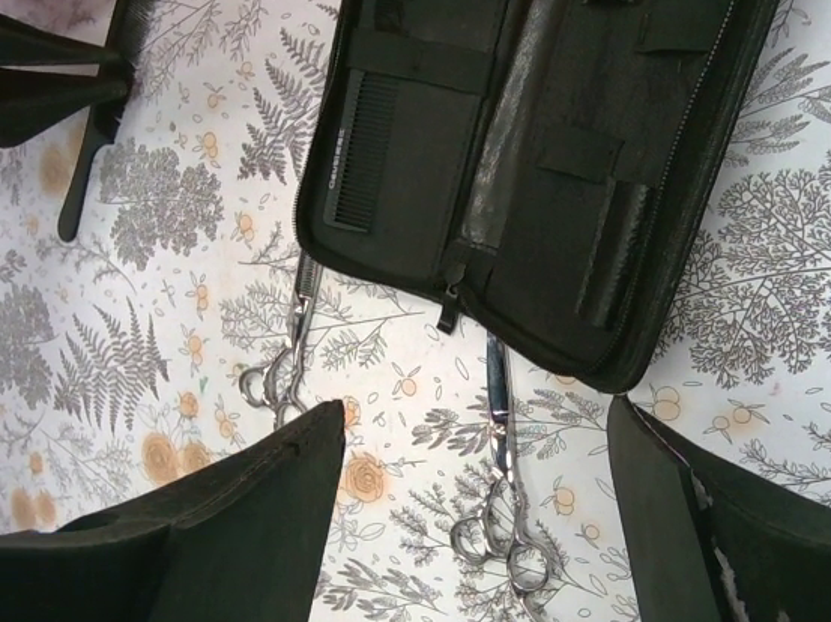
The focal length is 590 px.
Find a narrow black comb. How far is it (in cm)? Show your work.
Position in the image: (371, 93)
Opposite edges: (346, 229), (375, 74)
Size in the image = √((375 − 346)² + (229 − 74)²) = 158 px
Real size ≈ 7.8 cm
Distance = focal length × real size ÷ size in the image = 590 × 7.8 ÷ 158 = 29.1 cm
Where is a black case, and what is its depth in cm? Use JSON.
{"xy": [519, 143], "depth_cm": 26.1}
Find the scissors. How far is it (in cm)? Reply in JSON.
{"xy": [513, 549], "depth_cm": 29.2}
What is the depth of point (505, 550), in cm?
29.9
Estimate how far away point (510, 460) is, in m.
0.290
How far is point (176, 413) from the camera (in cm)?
40.9
